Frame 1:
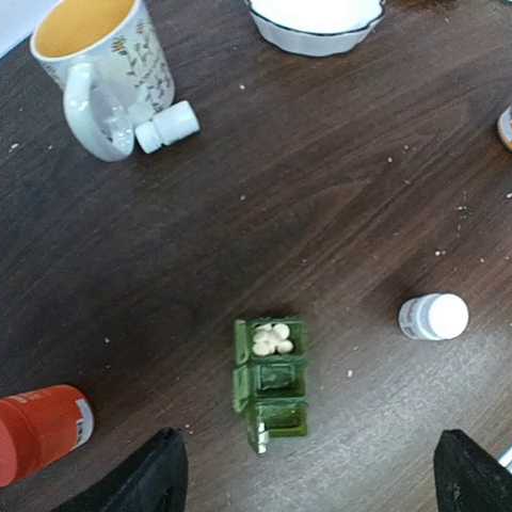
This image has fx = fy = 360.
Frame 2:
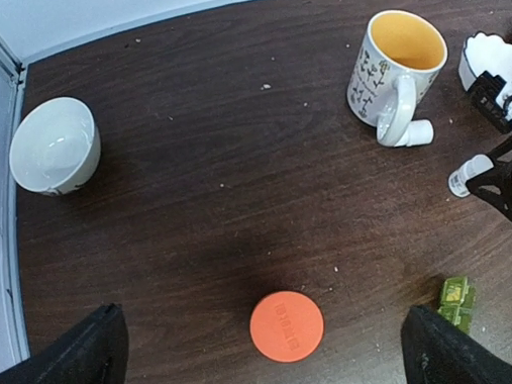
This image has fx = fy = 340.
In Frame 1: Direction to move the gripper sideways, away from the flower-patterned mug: right.
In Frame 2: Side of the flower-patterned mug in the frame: right.
